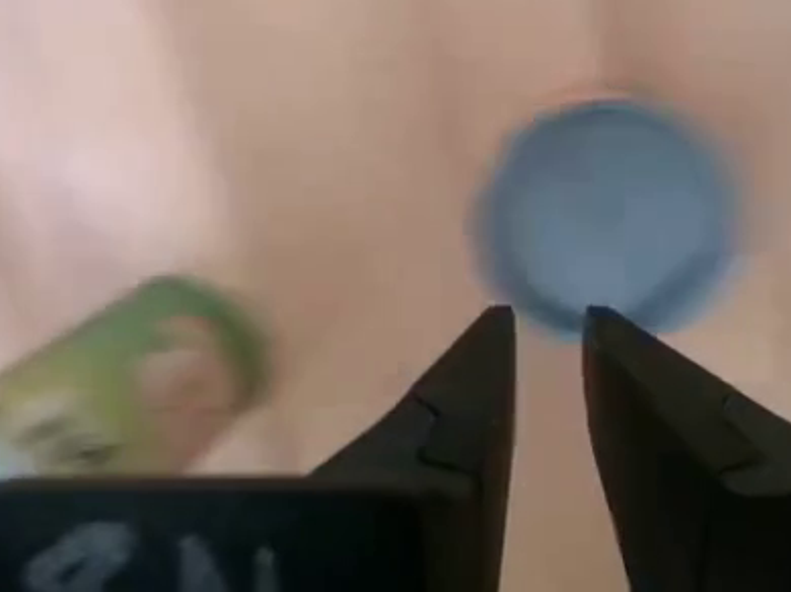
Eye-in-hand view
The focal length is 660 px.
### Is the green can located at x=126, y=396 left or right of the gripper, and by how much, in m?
0.123 to the left

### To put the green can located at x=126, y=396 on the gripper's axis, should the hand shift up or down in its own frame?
down

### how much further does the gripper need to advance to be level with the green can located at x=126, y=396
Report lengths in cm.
7.2

